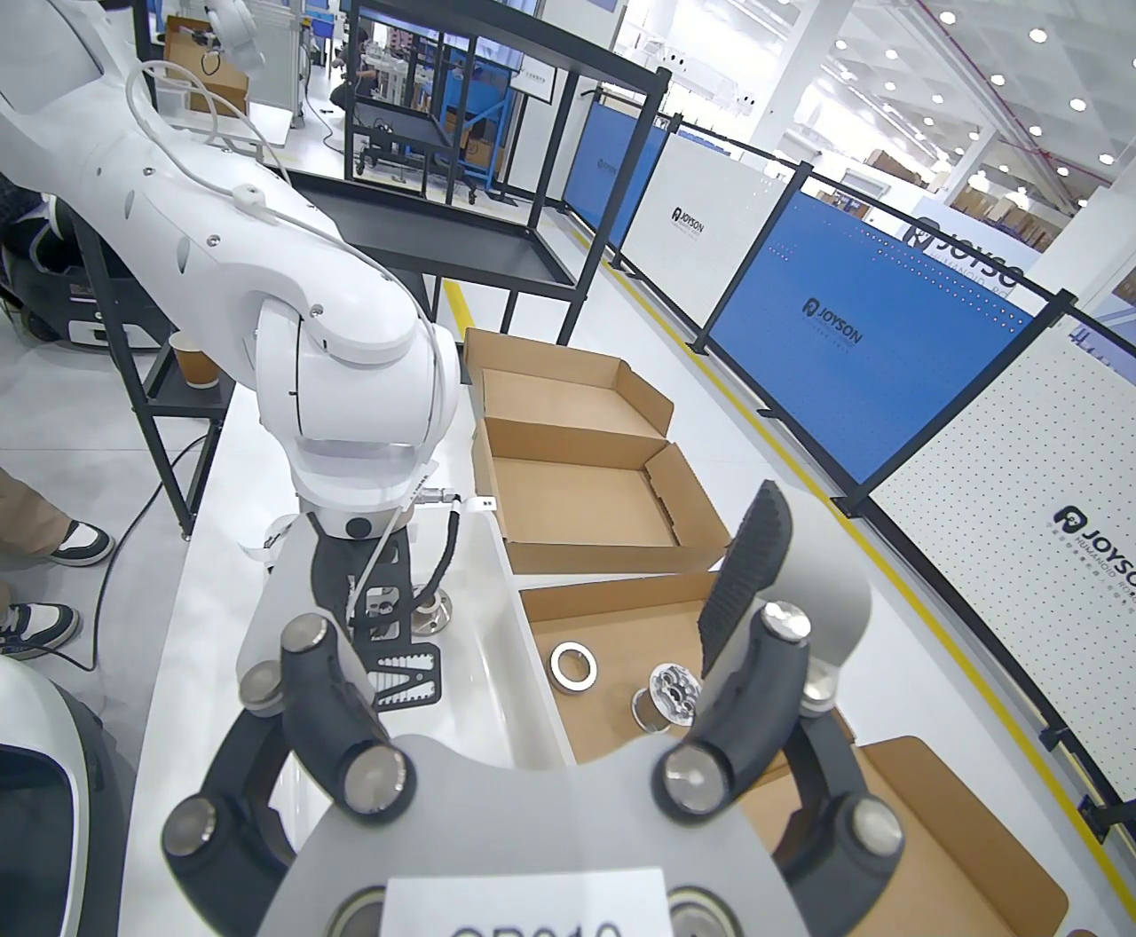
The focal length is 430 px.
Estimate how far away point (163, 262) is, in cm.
19.6
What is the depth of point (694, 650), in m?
0.476
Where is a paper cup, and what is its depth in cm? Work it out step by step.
Position in the image: (199, 372)
Opposite edges: (168, 340), (212, 386)
Span in pixels = √((212 - 168)² + (386 - 340)²) = 64 px
Real span ≈ 9.0 cm
Depth = focal length · real span / span in pixels = 430 · 9.0 / 64 = 60.5 cm
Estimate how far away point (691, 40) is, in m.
3.230
